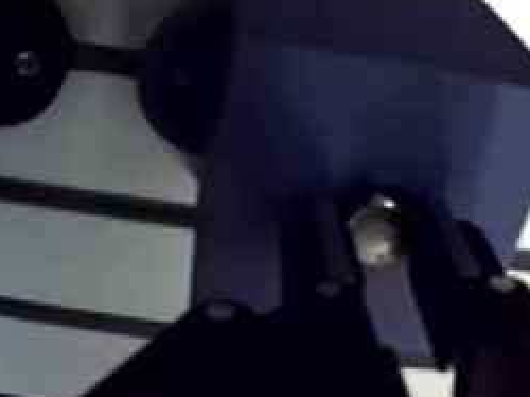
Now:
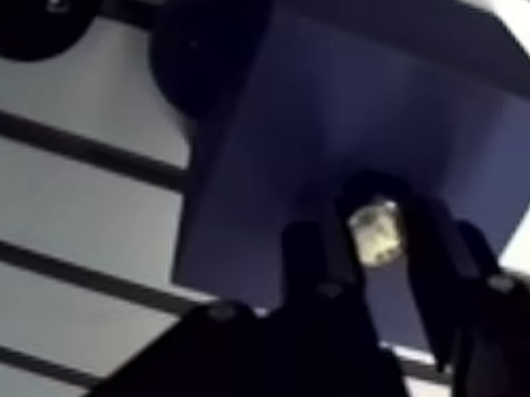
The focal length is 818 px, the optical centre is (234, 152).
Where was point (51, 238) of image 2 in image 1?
[74, 291]
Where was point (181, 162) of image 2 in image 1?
[190, 199]
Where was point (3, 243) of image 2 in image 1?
[28, 301]
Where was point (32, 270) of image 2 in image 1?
[61, 324]
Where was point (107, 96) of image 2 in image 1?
[101, 146]
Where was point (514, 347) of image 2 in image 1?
on the gripper
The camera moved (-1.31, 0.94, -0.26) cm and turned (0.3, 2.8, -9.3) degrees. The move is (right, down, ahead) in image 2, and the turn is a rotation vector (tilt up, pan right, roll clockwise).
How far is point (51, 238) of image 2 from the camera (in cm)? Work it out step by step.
Same point in image 1: (74, 291)
Lens distortion: small
Corrected for the turn = (74, 291) rotated by (-0.3, -2.8, 9.3) degrees = (11, 266)
Shift in x = 11 − 51 = -40 px
Pixels from centre = 11 − 234 = -223 px
Depth = (focal length × move right − pixels from centre × move ahead) ÷ shift = (818 × (-1.31) − (-223) × (-0.26)) ÷ (-40) = (-1071.58 − 57.98) ÷ (-40) = -1129.56 ÷ (-40) = 28.2 cm
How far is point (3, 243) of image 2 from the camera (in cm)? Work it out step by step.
Same point in image 1: (28, 301)
Lens distortion: too large to triangulate
Depth ≈ 28.5 cm
